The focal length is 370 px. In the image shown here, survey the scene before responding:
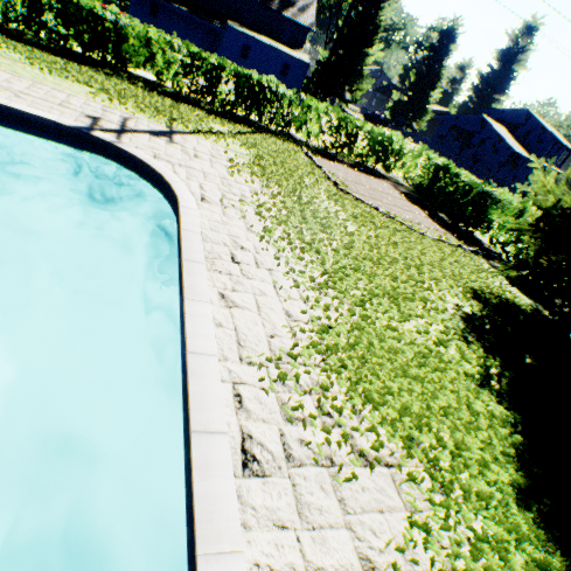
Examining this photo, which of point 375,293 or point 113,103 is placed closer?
point 375,293

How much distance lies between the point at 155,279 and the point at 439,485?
5836mm

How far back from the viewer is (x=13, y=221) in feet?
25.8

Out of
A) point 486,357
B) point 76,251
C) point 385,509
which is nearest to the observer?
point 385,509

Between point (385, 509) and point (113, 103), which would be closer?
point (385, 509)

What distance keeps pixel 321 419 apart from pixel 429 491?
1108 mm

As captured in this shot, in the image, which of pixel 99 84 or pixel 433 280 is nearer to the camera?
pixel 433 280

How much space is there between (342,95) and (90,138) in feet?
127

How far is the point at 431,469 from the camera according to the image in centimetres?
375

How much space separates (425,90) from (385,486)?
198 feet

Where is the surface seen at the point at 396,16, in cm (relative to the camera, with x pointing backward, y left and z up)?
(-7226, -2168, 5273)

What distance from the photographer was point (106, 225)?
320 inches

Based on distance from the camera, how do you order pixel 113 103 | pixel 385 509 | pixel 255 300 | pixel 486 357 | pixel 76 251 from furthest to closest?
pixel 113 103
pixel 76 251
pixel 486 357
pixel 255 300
pixel 385 509

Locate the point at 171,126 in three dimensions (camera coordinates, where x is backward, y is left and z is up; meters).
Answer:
(-10.04, 3.18, 4.41)

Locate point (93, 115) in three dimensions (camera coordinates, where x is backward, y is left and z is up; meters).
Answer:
(-8.22, 4.39, 3.92)

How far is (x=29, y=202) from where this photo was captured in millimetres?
7733

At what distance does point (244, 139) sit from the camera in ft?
39.8

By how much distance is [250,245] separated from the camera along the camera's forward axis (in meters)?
6.08

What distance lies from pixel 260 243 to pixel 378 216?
5.65 metres

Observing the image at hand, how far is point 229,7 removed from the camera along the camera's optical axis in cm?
4145

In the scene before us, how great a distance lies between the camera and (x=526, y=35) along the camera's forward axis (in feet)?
219

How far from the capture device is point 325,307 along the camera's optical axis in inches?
210

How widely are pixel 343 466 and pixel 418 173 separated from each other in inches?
683
